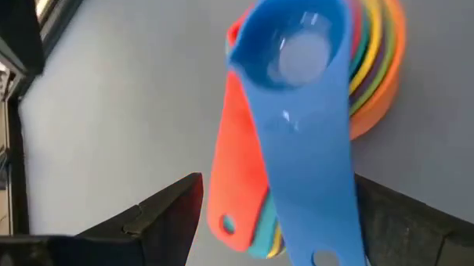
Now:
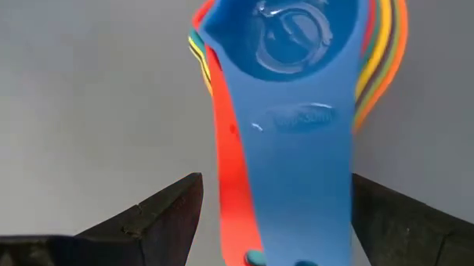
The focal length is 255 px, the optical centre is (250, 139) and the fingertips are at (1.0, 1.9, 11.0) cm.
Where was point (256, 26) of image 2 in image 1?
[274, 48]
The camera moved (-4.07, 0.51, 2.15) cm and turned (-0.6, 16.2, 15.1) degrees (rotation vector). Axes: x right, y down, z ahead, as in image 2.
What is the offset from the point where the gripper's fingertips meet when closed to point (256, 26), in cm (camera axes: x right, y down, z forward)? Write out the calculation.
In image 1: (274, 48)
Lens distortion: small
Corrected for the turn = (274, 48) rotated by (0.6, -16.2, -15.1) degrees = (176, 49)
Shift in x = 176 - 256 = -80 px
Pixels from centre = 176 - 250 = -74 px
Depth = (focal length · move right - pixels from centre · move ahead) / shift = (255 · (-4.07) - (-74) · 2.15) / (-80) = (-1037.85 - (-159.1)) / (-80) = -878.75 / (-80) = 11.0 cm
Right of the camera = (x - centre x) · depth / focal length = (256 - 250) · 11.0 / 255 = 0.3 cm
Down from the camera = (y - centre y) · depth / focal length = (26 - 139) · 11.0 / 255 = -4.9 cm
From the fingertips = (right, down, depth) - fingertips = (0.3, -4.9, 11.0) - (1.0, 1.9, 11.0) = (-0.7, -6.8, 0.0) cm
If I closed now, would that point be between the fingertips? no
